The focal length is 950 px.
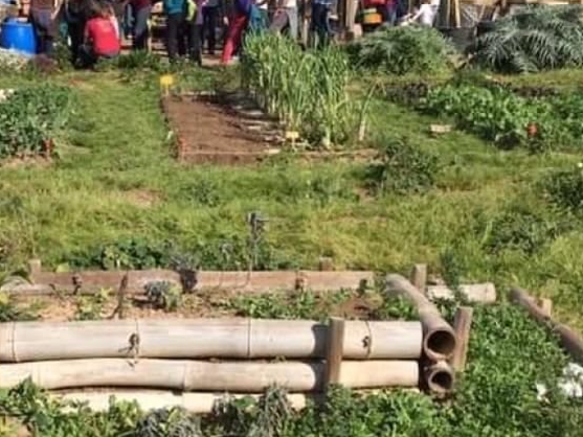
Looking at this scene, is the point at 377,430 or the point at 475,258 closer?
the point at 377,430

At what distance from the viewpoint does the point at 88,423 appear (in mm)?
3887

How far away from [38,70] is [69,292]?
9.59 meters

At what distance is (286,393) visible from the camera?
3984mm

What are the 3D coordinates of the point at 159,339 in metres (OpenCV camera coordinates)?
(-0.57, 0.52, 4.06)

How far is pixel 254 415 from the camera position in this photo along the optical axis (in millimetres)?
3838

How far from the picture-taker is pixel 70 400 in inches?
157

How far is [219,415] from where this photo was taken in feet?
13.0

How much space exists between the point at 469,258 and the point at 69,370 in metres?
3.12

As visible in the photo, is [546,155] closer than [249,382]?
No

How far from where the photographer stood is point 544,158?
907 centimetres

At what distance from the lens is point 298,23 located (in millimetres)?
17561

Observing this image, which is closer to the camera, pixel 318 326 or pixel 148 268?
pixel 318 326

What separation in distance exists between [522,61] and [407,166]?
7.77 metres

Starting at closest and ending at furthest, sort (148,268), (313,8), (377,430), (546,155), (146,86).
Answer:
(377,430) < (148,268) < (546,155) < (146,86) < (313,8)

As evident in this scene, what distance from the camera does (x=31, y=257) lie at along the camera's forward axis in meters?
5.91

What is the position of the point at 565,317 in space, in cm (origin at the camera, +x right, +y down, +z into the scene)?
(154, 56, 566)

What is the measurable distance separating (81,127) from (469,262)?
5243 millimetres

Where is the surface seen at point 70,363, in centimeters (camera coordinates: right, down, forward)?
(-95, 62, 401)

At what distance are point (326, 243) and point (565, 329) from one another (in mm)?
1867

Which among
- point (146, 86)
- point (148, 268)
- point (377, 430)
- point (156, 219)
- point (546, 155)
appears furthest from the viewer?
point (146, 86)

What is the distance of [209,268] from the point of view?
5.38m

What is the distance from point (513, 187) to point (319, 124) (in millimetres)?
2120
